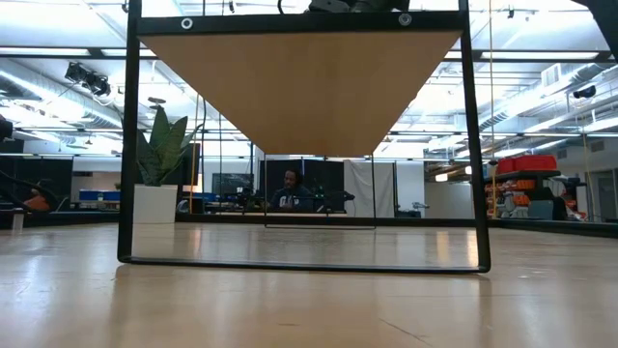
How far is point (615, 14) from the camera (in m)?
0.401
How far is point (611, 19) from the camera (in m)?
0.408
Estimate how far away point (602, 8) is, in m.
0.417
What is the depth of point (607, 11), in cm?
41.0
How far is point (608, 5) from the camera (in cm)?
40.6
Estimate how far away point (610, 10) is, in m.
0.405
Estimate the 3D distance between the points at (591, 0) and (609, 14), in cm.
3.3
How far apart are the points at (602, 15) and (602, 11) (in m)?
0.006
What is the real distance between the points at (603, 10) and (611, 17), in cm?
1.6
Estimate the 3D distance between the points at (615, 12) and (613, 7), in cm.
0.7
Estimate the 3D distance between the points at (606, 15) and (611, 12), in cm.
0.9
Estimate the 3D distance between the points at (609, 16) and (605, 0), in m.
0.021
